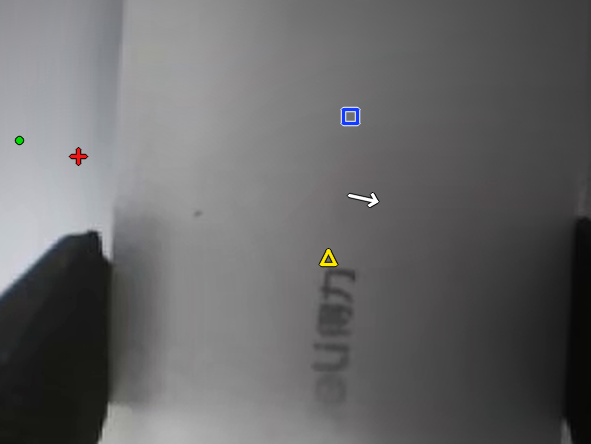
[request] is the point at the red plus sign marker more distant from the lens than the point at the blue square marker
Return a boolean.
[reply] true
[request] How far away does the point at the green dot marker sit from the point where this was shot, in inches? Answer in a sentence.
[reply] In camera coordinates, the point at the green dot marker has a depth of 6.8 inches.
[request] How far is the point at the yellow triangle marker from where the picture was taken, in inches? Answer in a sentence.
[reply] In this image, the depth of the point at the yellow triangle marker is roughly 4.4 inches.
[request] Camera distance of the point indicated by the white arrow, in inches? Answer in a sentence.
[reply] The estimated depth of the point indicated by the white arrow from the camera is 4.3 inches.
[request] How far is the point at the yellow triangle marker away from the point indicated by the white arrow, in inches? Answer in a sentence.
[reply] The point at the yellow triangle marker and the point indicated by the white arrow are 0.3 inches apart.
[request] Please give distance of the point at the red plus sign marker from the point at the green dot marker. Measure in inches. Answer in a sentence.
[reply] Measured point to point, the point at the red plus sign marker and the point at the green dot marker are 0.4 inches apart.
